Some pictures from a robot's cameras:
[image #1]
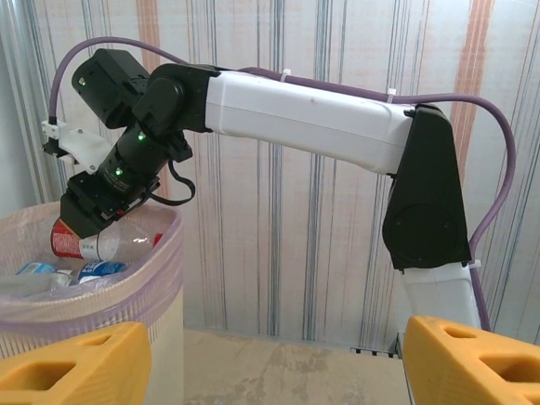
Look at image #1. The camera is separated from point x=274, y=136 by 317 millimetres.
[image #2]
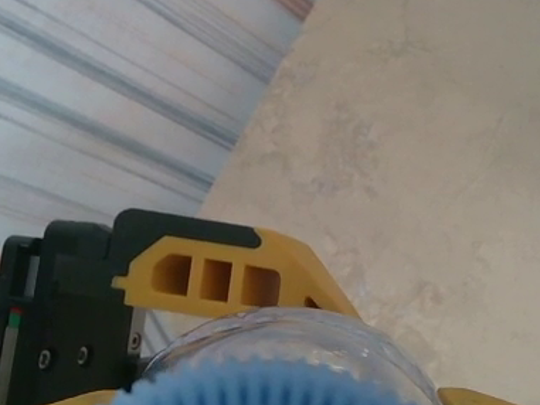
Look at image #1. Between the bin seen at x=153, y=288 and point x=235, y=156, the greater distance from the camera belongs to point x=235, y=156.
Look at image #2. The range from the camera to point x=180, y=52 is 770 millimetres.
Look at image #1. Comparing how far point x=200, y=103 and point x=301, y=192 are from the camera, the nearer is point x=200, y=103.
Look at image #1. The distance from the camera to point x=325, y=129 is 301 millimetres.
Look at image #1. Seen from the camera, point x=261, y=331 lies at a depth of 774 millimetres.
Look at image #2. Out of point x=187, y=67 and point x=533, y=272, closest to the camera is point x=533, y=272.
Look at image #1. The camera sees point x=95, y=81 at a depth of 373 millimetres.
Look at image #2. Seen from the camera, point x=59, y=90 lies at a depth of 713 millimetres.
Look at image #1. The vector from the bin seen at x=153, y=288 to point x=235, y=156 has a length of 338 millimetres.
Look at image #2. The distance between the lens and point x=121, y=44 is 728 millimetres.
